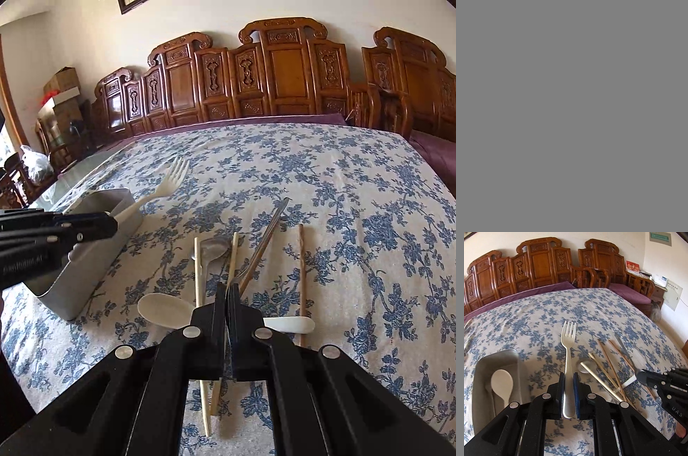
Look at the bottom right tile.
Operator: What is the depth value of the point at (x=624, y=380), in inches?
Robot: It's roughly 8.4 in from the lens.
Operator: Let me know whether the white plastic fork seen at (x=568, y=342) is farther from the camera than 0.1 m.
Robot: Yes.
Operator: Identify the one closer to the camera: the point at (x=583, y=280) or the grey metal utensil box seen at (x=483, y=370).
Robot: The grey metal utensil box seen at (x=483, y=370) sits closer.
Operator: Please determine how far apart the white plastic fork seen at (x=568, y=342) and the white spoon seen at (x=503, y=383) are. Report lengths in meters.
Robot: I'd say 0.162 m.
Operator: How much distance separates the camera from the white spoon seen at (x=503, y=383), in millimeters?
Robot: Close to 170 mm.
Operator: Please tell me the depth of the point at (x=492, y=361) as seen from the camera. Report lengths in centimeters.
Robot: It's roughly 19.2 cm from the lens.
